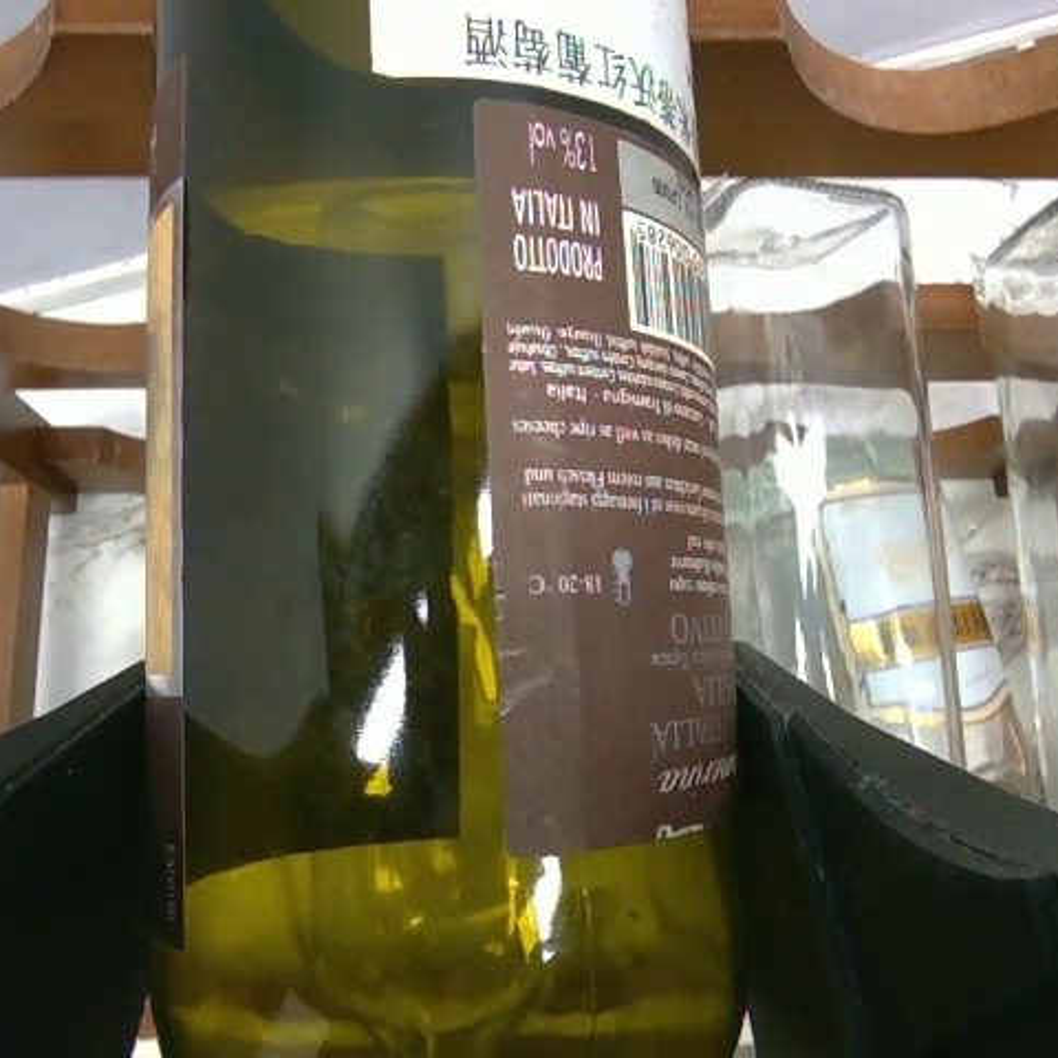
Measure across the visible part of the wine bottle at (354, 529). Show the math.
Actual size ≈ 6.5 cm
Endpoints: (151, 532), (722, 525)
Size in the image = √((722 − 151)² + (532 − 525)²) = 571 px
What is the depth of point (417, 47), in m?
0.10
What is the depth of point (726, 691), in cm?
11.1
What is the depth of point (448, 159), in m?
0.10
